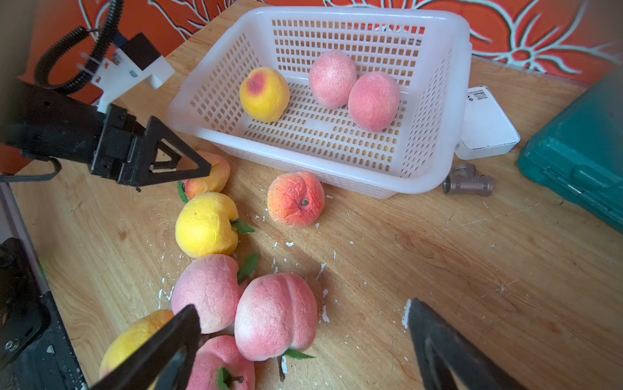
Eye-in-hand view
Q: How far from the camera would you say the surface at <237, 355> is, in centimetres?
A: 20.4 centimetres
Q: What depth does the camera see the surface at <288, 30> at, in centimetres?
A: 38.3 centimetres
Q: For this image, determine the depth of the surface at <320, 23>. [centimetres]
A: 35.8 centimetres
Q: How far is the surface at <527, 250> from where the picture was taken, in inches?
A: 9.7 inches
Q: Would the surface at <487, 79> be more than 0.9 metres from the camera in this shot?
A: nope
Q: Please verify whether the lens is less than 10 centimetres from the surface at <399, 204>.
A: nope
